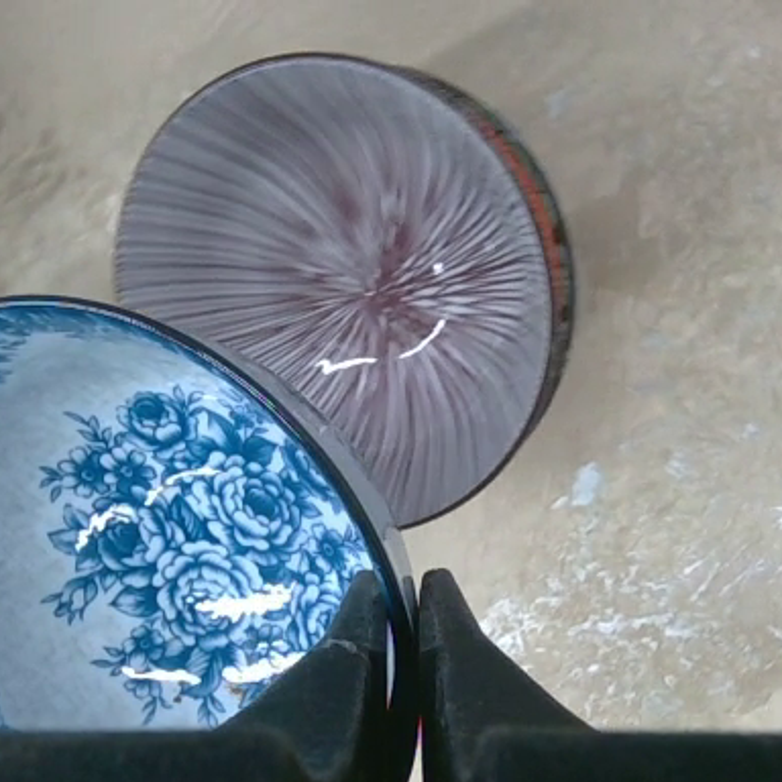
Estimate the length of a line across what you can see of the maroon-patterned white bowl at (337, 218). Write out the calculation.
True size ≈ 10.8 cm
Edge pixels: (181, 106), (548, 400)
Size in pixels = √((548 − 181)² + (400 − 106)²) = 470 px
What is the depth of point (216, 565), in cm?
17.0
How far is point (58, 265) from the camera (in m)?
0.314
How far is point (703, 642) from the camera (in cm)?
27.4
